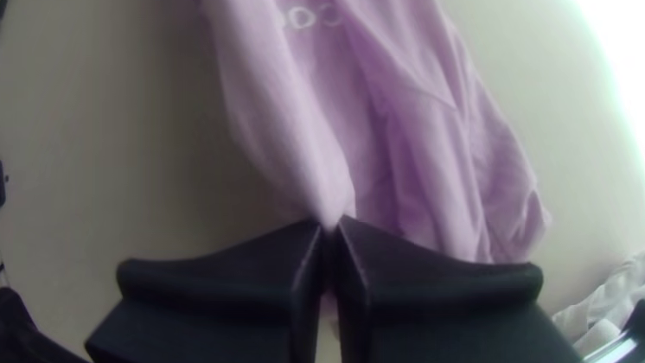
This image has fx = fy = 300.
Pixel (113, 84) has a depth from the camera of 17.5 centimetres.
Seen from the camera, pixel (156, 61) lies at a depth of 17.9 centimetres.
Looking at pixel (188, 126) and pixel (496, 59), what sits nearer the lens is pixel (188, 126).
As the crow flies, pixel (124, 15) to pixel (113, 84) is 6.5 centimetres.
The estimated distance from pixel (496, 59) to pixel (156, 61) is 27.3 centimetres.
